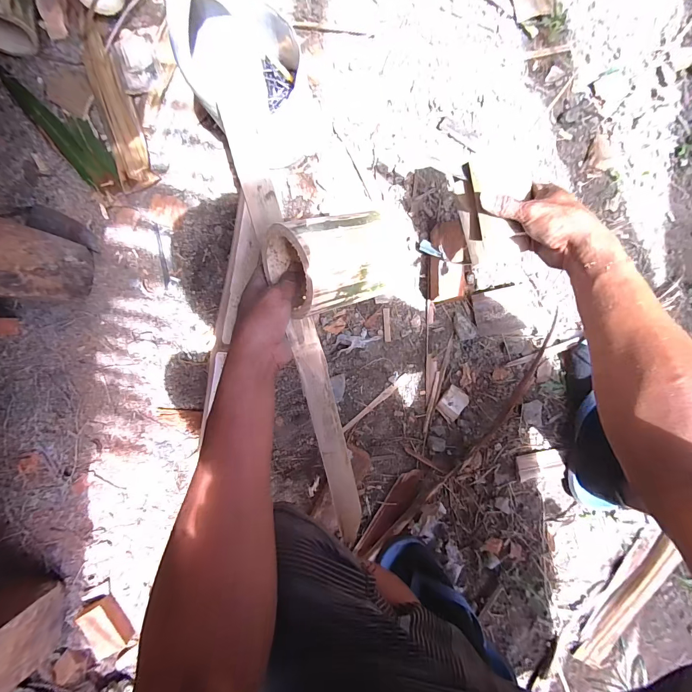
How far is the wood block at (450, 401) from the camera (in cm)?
57.0
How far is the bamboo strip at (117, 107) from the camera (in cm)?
63.7
